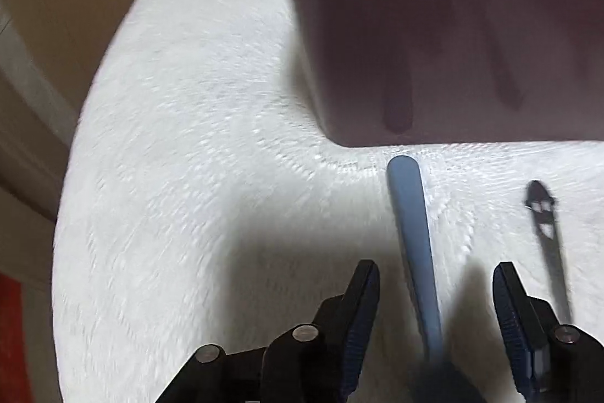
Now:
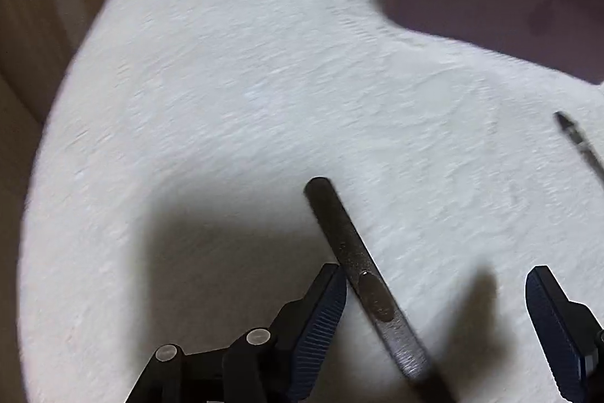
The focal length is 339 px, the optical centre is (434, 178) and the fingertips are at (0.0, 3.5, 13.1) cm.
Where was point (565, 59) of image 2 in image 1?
[560, 126]
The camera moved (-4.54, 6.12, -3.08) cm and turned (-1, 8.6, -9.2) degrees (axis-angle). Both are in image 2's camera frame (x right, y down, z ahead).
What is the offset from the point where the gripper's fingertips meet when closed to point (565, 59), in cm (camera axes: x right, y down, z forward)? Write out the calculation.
Match in image 1: (560, 126)
Lens distortion: too large to triangulate
Depth by eye ≈ 21.2 cm
Right of the camera ≈ 9.1 cm
Down from the camera ≈ -8.3 cm
From the fingertips = (right, down, depth) − fingertips = (9.1, -8.3, 21.2) − (0.0, 3.5, 13.1) = (9.1, -11.8, 8.1) cm
Is that point where the fingertips would close? no
